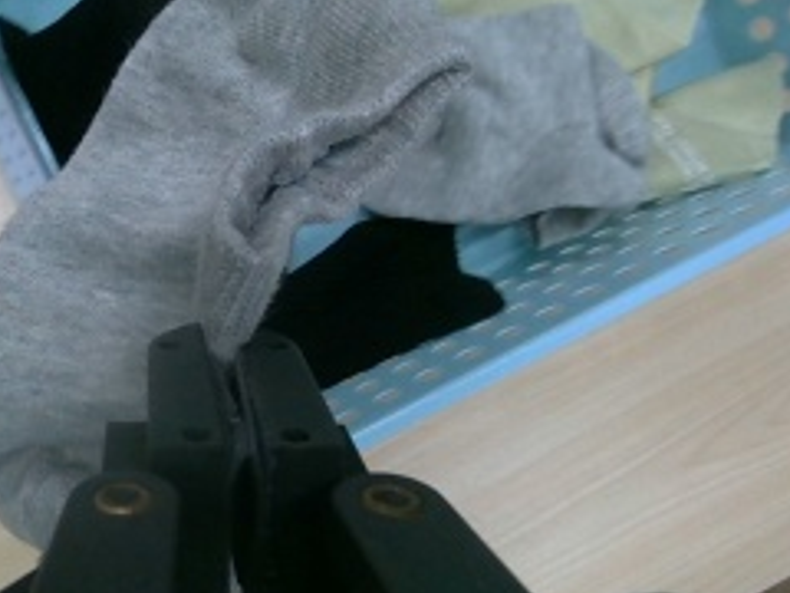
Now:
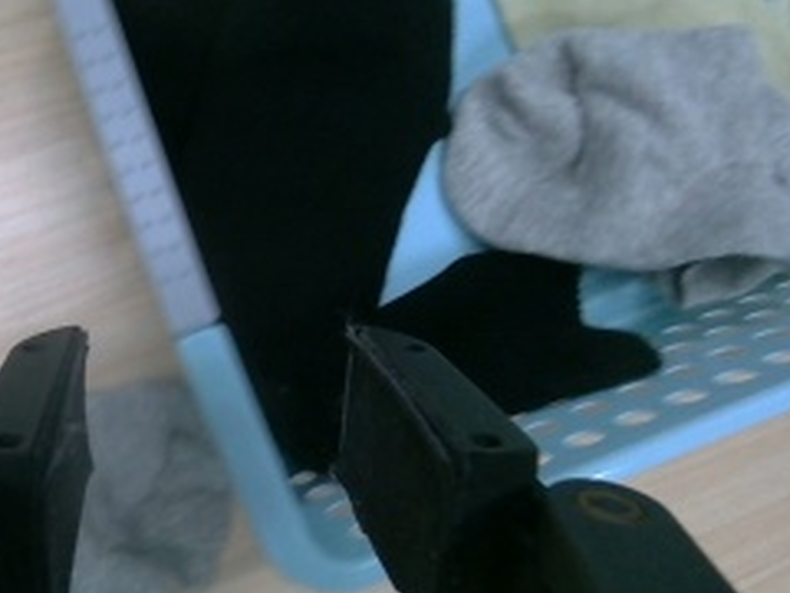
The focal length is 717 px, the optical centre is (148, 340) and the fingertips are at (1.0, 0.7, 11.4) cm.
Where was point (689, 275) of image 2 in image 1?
[542, 221]
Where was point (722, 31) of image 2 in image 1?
[551, 10]
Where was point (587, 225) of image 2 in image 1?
[448, 190]
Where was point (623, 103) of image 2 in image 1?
[470, 83]
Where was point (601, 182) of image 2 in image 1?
[458, 152]
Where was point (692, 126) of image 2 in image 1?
[528, 97]
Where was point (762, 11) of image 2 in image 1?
out of view
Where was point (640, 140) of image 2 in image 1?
[484, 113]
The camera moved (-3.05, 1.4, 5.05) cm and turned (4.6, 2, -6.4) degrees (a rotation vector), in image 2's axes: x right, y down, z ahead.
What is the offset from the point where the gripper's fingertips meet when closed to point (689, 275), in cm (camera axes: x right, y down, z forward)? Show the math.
In image 1: (542, 221)
Lens distortion: small
Without the rotation = (542, 221) rotated by (-4.6, -2, 6.4) degrees = (515, 323)
Disparity in x = 515 - 689 = -174 px
Pixels from centre = 515 - 148 = 367 px
Depth = (focal length * move right - pixels from centre * move ahead) / disparity = (717 * (-3.05) - 367 * 5.05) / (-174) = (-2186.85 - 1853.35) / (-174) = -4040.2 / (-174) = 23.2 cm
Right of the camera ~ 17.7 cm
Down from the camera ~ -2.1 cm
Offset = (right, down, depth) - fingertips = (17.7, -2.1, 23.2) - (1.0, 0.7, 11.4) = (16.7, -2.8, 11.8) cm
Would the fingertips close on that exact spot? no
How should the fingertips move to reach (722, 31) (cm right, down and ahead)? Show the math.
In image 1: (551, 10)
Lens distortion: small
Without the rotation = (551, 10) rotated by (-4.6, -2, 6.4) degrees = (537, 125)
Disparity in x = 537 - 722 = -185 px
Pixels from centre = 537 - 148 = 389 px
Depth = (focal length * move right - pixels from centre * move ahead) / disparity = (717 * (-3.05) - 389 * 5.05) / (-185) = (-2186.85 - 1964.45) / (-185) = -4151.3 / (-185) = 22.4 cm
Right of the camera ~ 18.1 cm
Down from the camera ~ -9.8 cm
Offset = (right, down, depth) - fingertips = (18.1, -9.8, 22.4) - (1.0, 0.7, 11.4) = (17.1, -10.5, 11.0) cm
Would the fingertips close on that exact spot? no
